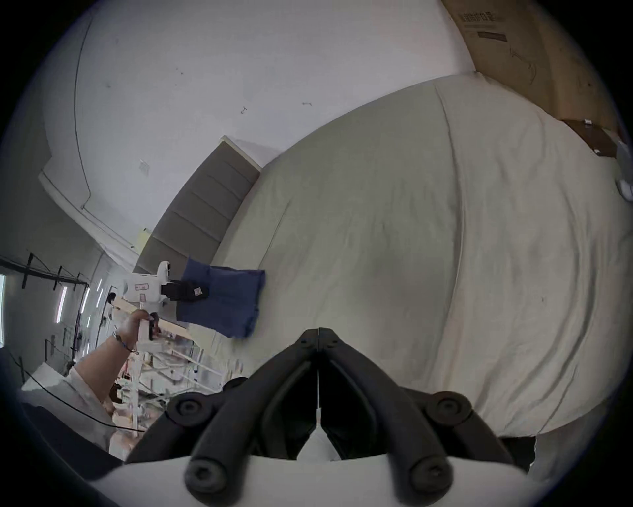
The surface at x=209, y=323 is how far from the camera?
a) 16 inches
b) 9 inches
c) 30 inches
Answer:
a)
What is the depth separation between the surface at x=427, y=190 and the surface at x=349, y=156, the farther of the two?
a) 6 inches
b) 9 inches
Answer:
b)
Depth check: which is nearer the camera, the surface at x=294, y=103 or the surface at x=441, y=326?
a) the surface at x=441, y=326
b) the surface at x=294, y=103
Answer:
a)
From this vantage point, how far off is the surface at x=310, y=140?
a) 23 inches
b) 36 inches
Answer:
b)
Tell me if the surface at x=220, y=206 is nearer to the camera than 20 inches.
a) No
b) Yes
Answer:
a)
